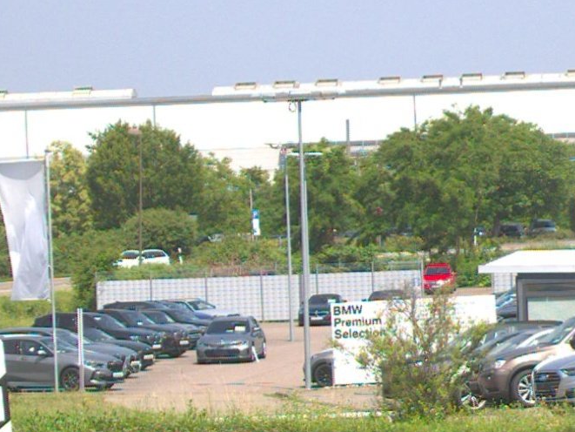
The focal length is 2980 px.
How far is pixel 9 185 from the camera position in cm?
7416

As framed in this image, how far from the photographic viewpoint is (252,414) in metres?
29.4

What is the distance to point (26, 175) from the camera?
74.8m

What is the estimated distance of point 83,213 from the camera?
74.2 m
